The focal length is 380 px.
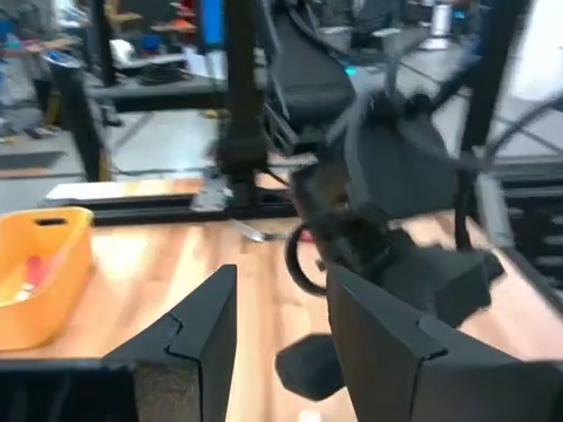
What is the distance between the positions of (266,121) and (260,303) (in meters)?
0.244

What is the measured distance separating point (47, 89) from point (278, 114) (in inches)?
175.97

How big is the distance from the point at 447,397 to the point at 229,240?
0.540 metres

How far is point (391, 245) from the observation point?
25.9 centimetres

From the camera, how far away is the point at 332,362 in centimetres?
23.3

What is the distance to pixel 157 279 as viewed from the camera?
0.507m

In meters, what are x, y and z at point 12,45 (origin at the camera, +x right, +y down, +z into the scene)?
(-2.811, -1.736, 3.711)

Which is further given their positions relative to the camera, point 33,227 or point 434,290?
point 33,227

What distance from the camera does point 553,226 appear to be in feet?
2.165

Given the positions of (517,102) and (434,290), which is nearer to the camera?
(434,290)

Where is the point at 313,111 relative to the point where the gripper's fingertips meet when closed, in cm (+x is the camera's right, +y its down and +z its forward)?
(2.2, -9.3, 17.2)

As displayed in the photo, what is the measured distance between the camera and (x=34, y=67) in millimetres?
3849

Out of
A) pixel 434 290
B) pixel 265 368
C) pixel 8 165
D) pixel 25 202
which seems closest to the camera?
pixel 434 290

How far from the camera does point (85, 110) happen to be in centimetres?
172.2

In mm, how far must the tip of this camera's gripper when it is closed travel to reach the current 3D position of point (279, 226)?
502

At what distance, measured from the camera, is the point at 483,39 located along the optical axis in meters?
0.528

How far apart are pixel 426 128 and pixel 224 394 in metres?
0.191

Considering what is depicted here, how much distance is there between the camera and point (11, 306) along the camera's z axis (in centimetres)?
35.7

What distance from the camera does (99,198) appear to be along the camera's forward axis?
0.681 m

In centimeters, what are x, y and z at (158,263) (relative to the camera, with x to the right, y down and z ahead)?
(-17.9, 7.6, 53.8)

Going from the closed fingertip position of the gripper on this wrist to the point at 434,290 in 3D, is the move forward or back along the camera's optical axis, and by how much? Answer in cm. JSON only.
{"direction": "forward", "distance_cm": 10.3}

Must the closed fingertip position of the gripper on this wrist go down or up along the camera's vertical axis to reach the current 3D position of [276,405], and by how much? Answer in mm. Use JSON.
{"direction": "down", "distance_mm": 159}

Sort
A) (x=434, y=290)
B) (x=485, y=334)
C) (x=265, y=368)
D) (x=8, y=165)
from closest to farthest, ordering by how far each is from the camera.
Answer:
(x=434, y=290) → (x=265, y=368) → (x=485, y=334) → (x=8, y=165)

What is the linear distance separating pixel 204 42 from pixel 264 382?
662 millimetres

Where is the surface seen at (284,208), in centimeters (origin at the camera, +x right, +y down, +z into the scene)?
(0.3, -0.5, 62.9)

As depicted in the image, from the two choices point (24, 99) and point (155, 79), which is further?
point (24, 99)

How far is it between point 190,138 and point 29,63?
2093 millimetres
